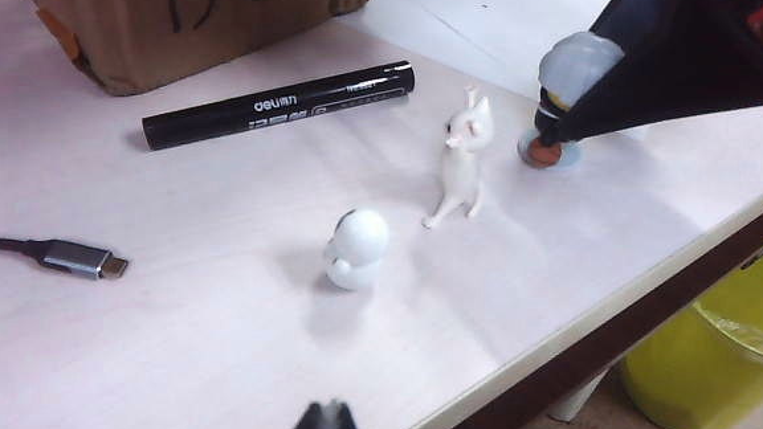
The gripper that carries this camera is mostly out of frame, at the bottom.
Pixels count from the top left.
By how much should the gripper move forward to bring its tips level with the black marker? Measure in cm. Format: JSON
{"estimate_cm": 21.4}
In which lateral direction, left or right, does the black marker sit relative to the gripper? Format: JSON
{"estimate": "left"}
